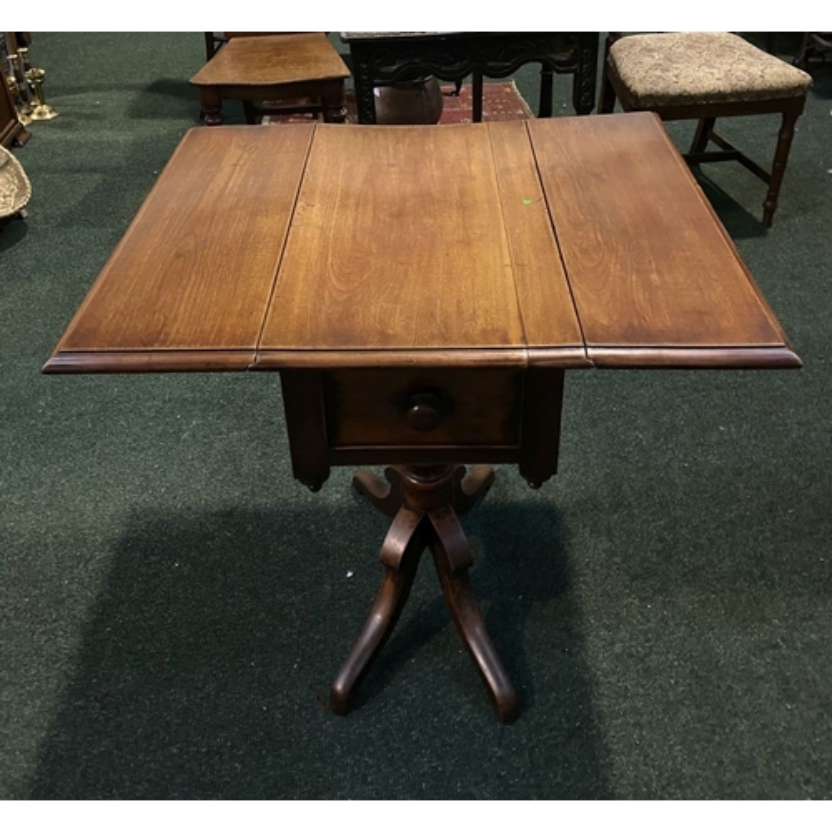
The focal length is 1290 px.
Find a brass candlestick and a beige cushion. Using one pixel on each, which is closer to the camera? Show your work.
Brass candlestick: at (39, 97), depth ≈ 405.9 cm
Beige cushion: at (701, 70), depth ≈ 306.1 cm
Comparison: 306.1 < 405.9
Closer: beige cushion
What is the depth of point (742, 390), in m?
2.712
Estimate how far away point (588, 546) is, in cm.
240.0
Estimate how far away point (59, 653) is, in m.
2.263
